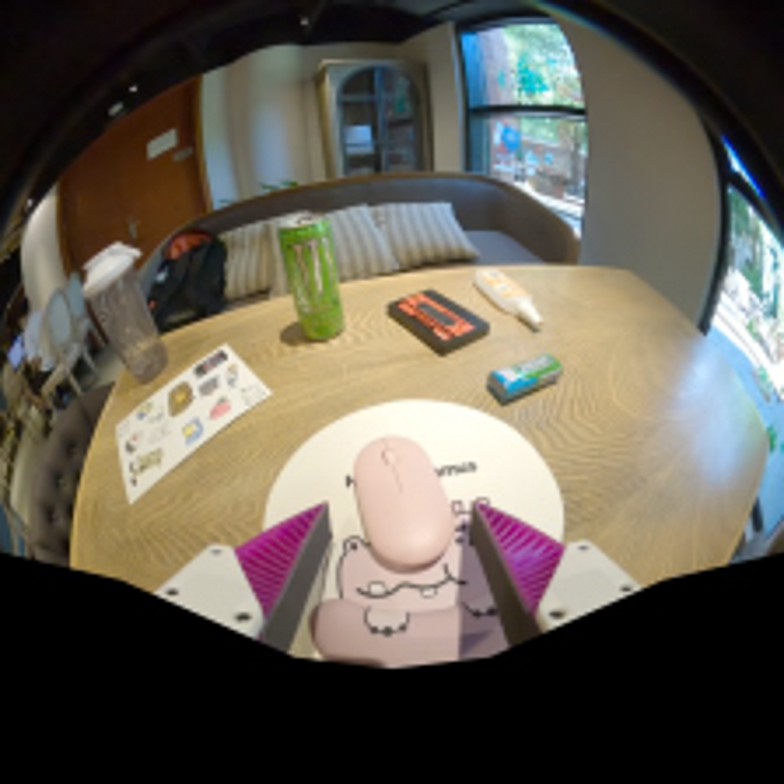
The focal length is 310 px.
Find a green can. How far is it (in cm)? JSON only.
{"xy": [306, 239], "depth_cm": 28.0}
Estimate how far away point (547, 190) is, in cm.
132.5
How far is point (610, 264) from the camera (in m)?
0.904
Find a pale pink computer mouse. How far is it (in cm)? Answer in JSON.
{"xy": [404, 505], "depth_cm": 19.1}
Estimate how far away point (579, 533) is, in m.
0.184
